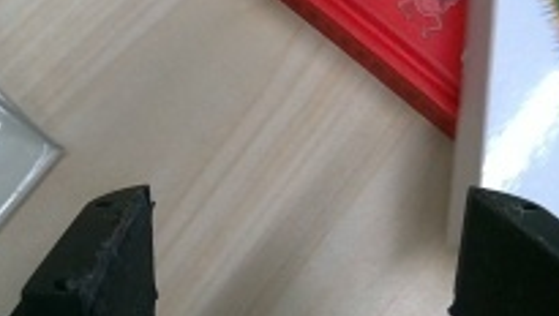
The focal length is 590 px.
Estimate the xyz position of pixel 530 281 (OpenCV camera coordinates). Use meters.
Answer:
(0.034, 0.017, 0.081)

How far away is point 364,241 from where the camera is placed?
6.42 inches

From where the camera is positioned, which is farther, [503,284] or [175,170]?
[175,170]

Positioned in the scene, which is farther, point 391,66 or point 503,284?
point 391,66

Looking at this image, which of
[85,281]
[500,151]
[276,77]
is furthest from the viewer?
[276,77]

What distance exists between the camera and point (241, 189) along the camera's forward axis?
0.16 m

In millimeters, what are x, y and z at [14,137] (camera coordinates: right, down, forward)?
(-70, -5, 153)

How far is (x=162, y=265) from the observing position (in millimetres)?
153

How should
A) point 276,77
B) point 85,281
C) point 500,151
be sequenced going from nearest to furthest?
point 85,281
point 500,151
point 276,77

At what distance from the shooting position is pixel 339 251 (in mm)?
161

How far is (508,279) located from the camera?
0.284 ft

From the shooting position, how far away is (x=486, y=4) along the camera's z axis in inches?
6.44

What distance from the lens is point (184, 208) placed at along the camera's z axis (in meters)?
0.16

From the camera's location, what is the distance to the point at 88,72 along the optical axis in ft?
0.53

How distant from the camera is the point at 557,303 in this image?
0.08 meters

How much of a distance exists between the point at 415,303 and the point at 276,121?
0.207 feet

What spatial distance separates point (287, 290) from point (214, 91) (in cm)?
5.9

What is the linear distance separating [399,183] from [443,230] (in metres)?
0.02

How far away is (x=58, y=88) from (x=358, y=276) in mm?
96

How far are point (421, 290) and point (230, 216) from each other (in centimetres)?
5.6

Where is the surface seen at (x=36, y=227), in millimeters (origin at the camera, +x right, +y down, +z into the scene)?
(-63, 18, 150)

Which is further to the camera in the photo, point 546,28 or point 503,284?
point 546,28

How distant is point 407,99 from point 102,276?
0.12 metres
